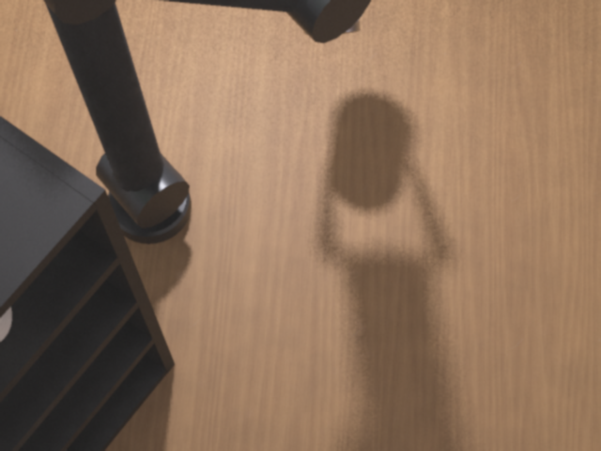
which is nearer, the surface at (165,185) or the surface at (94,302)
The surface at (94,302).
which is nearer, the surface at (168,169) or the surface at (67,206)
The surface at (67,206).
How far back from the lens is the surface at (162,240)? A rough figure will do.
Around 164 cm.
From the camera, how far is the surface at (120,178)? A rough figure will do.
Around 151 cm.
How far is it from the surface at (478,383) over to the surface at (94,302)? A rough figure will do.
Around 55 cm.
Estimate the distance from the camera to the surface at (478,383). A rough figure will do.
Around 156 cm.
